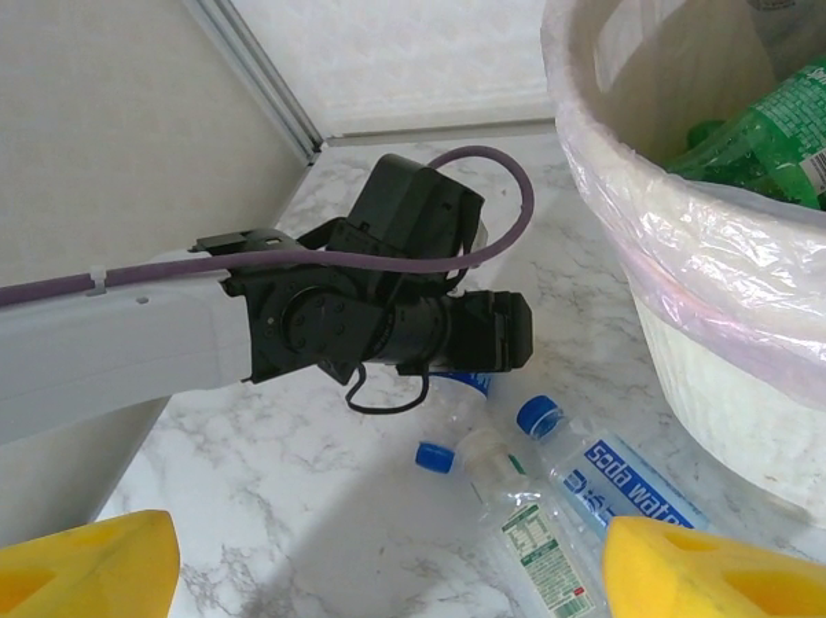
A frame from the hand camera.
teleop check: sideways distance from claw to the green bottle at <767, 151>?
right 16.1cm
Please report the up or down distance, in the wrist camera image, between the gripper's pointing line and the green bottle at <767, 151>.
up 4.7cm
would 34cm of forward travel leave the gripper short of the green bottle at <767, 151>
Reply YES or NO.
NO
